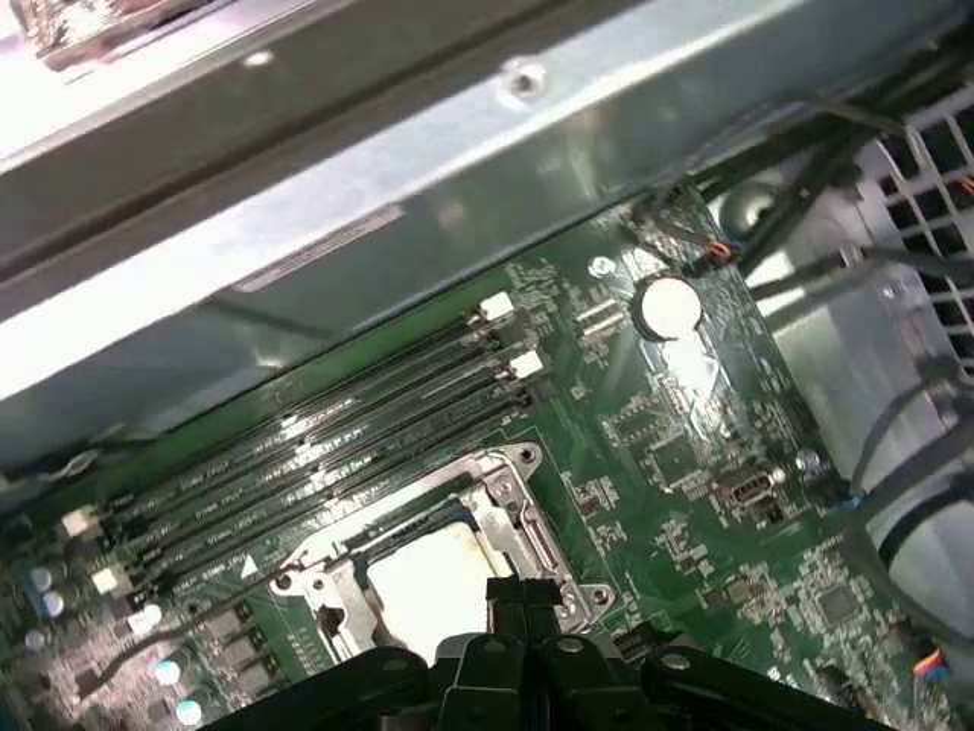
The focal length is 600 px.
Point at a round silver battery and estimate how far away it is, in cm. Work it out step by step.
Location: (667, 305)
Edges: (630, 316), (699, 298)
Size in the image = sqrt((699 - 630)^2 + (316 - 298)^2) = 71 px
True size ≈ 2.4 cm
Depth = focal length * true size / size in the image = 600 * 2.4 / 71 = 20.3 cm
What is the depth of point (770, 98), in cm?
16.9
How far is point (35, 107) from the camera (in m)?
0.222
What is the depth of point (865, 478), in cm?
23.0
